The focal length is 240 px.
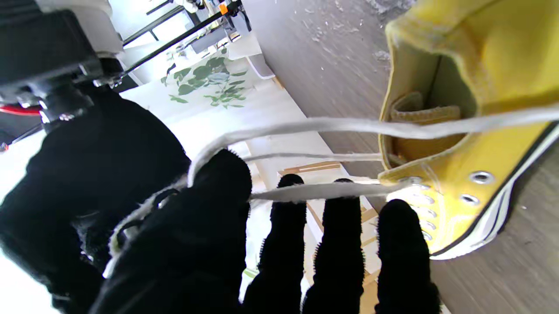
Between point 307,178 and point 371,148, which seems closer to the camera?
point 371,148

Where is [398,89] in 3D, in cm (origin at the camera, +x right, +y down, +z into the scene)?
(5.8, -3.6, 10.7)

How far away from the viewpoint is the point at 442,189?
117 mm

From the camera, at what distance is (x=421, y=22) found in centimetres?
6.7

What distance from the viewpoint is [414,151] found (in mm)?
118

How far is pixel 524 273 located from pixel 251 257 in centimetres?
35.2

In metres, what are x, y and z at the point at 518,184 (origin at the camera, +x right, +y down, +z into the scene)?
(0.133, 0.008, 0.126)

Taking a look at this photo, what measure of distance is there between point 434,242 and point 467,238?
1.8 centimetres

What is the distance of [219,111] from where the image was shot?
0.69 metres

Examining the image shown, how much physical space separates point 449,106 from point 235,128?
1.805 feet

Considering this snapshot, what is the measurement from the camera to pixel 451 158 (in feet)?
0.33

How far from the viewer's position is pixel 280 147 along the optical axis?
56.4cm

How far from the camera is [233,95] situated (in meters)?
0.73

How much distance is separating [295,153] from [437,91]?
0.43 metres

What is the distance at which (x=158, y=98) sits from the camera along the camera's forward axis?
80.4 centimetres

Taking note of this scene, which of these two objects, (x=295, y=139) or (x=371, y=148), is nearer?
(x=371, y=148)

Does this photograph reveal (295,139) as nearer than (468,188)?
No
